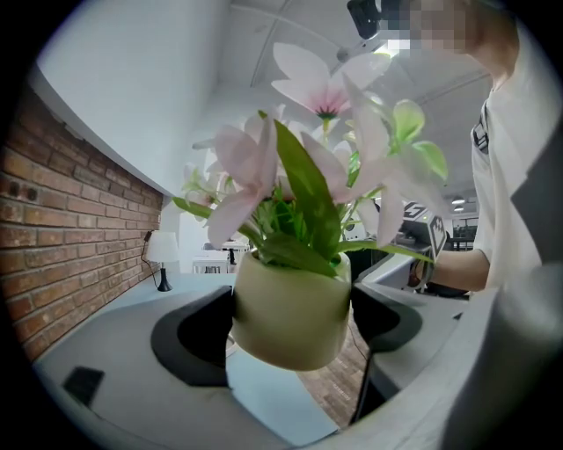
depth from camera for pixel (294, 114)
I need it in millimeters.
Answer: 1558 millimeters
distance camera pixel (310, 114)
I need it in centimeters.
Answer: 168.8 centimeters
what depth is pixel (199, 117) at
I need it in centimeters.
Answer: 101.5 centimeters
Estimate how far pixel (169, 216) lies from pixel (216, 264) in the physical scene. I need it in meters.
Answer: 0.771 meters
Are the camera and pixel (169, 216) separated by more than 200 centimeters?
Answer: nope
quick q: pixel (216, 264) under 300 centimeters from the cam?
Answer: yep
